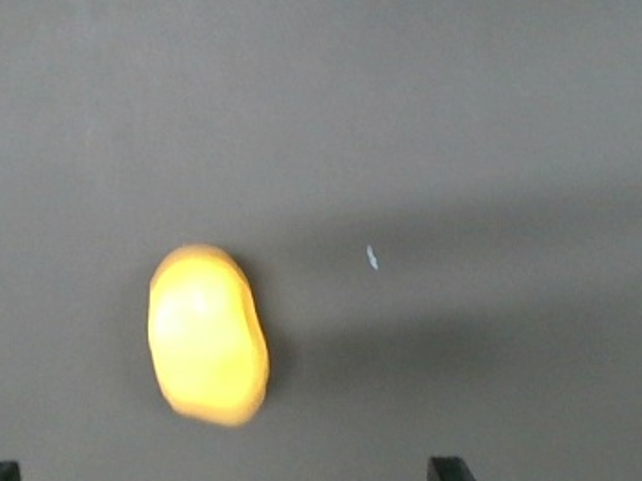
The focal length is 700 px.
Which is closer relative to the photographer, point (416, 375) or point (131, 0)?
point (131, 0)

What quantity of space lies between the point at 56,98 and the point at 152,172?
65 mm

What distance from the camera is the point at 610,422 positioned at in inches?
16.79

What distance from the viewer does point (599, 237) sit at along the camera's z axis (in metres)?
0.406

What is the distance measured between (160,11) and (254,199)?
112 mm

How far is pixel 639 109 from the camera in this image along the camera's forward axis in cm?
39.4

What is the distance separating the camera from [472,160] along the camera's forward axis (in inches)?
15.45

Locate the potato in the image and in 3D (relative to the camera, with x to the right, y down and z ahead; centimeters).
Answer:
(208, 337), at (-5.8, 4.9, 35.5)

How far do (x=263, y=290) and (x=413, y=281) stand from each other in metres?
0.085

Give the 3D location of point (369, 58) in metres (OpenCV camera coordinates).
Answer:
(0.025, -0.098, 0.379)

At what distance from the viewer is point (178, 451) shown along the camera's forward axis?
0.412 metres

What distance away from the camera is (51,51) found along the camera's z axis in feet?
1.199

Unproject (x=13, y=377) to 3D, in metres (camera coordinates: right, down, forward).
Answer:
(-0.180, 0.080, 0.396)

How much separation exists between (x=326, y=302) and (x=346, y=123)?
10.1cm

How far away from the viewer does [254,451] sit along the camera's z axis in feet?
1.361

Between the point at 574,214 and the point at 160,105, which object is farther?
the point at 574,214

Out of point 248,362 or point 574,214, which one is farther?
point 574,214

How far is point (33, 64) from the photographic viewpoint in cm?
36.6
